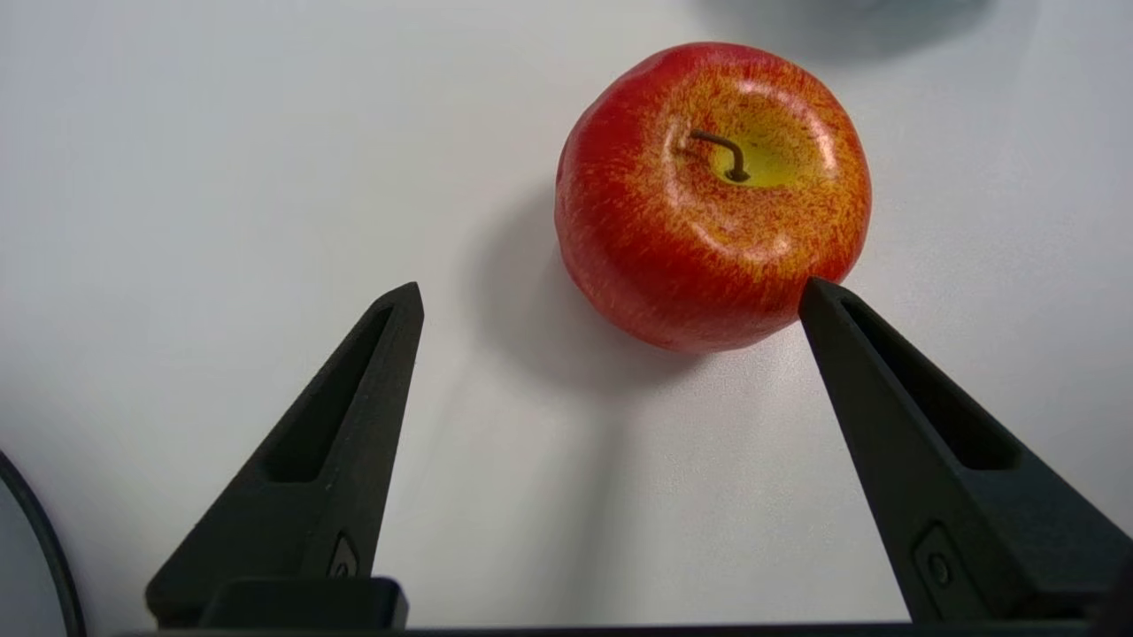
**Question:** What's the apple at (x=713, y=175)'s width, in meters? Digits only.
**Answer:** 0.077

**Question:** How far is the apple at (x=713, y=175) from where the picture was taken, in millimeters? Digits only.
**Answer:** 132

